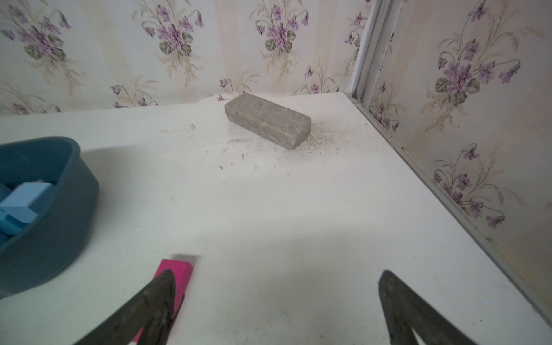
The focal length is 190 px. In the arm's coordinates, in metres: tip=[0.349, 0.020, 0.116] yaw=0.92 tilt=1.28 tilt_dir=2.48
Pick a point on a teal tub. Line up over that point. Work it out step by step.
Teal tub: at (60, 239)
Where the gripper would land: (276, 330)
Offset right in the picture ≈ -0.210 m
Offset up in the picture ≈ 0.058 m
Picture right, in the arm's axes = (cos(yaw), sin(yaw)) = (cos(0.92), sin(0.92)) = (0.606, 0.796)
Picture up, in the arm's axes = (-sin(yaw), cos(yaw)) = (-0.796, 0.606)
Move = offset right × picture right + offset up × picture up = -0.210 × (0.606, 0.796) + 0.058 × (-0.796, 0.606) = (-0.173, -0.132) m
Goal = tip + move = (0.349, 0.020) + (-0.173, -0.132) = (0.176, -0.112) m
Length of the move = √((-0.173)² + (-0.132)²) = 0.218 m
Lined up before the move (within 0.02 m)? 0.218 ≥ 0.02, so no
